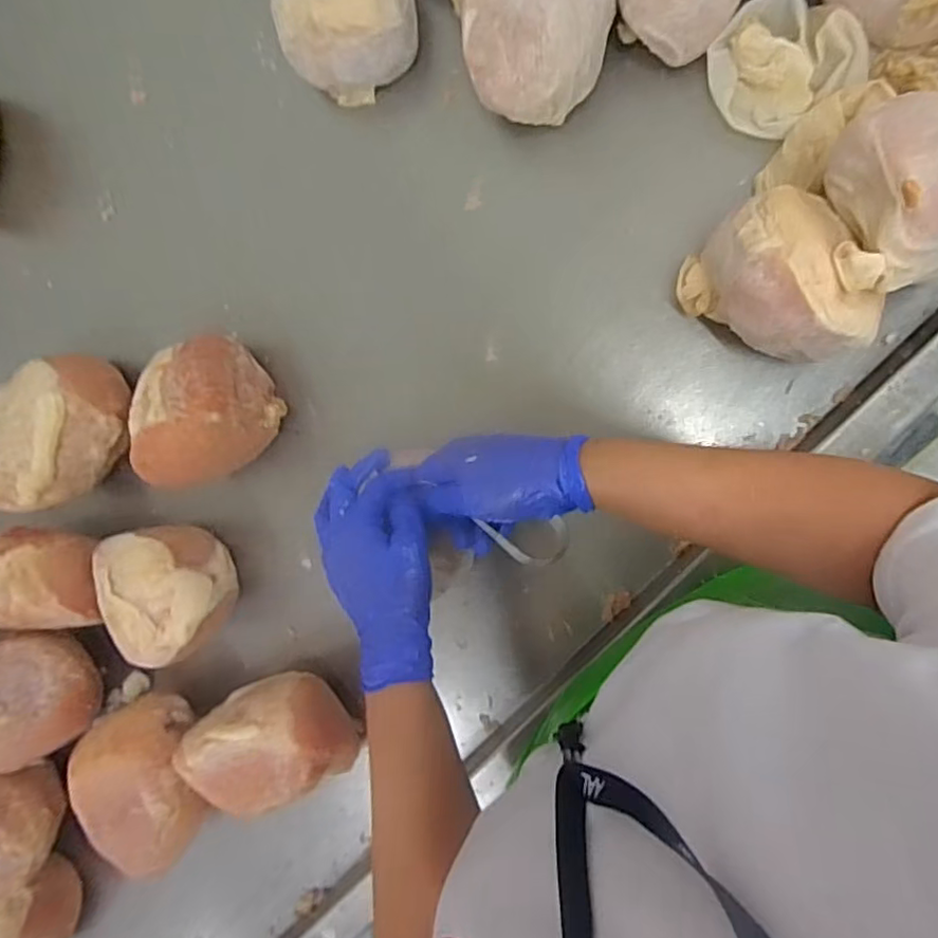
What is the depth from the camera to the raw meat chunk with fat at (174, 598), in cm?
59.2
